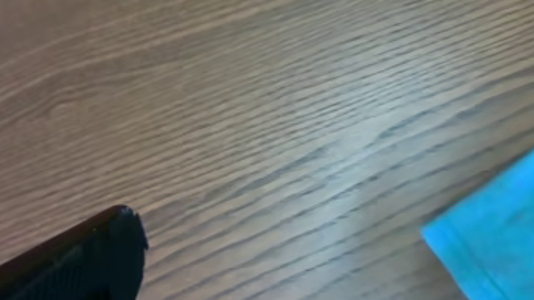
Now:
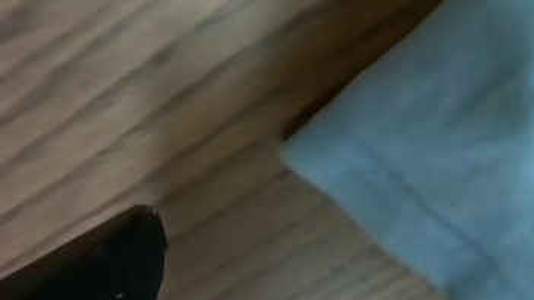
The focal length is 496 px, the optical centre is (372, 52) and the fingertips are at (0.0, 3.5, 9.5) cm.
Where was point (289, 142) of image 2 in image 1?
[425, 227]
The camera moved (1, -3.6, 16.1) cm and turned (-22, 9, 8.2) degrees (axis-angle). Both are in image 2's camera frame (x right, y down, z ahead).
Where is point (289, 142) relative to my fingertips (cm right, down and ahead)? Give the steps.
Match in image 1: (425, 227)
Lens distortion: small
With the camera's turn undone = (425, 227) rotated by (22, -9, -8.2) degrees = (355, 26)
Shift in y = 26 - 142 = -116 px
Pixels from centre = 26 - 52 = -26 px
Depth = (focal length × move down - pixels from centre × move ahead) / shift = (496 × (-3.6) - (-26) × 16.1) / (-116) = (-1785.6 - (-418.6)) / (-116) = -1367 / (-116) = 11.8 cm
Right of the camera = (x - centre x) × depth / focal length = (289 - 372) × 11.8 / 496 = -2.0 cm
Down from the camera = (y - centre y) × depth / focal length = (142 - 52) × 11.8 / 496 = 2.1 cm
From the fingertips = (right, down, depth) - fingertips = (-2.0, 2.1, 11.8) - (0.0, 3.5, 9.5) = (-2.0, -1.4, 2.3) cm
Between the fingers? no
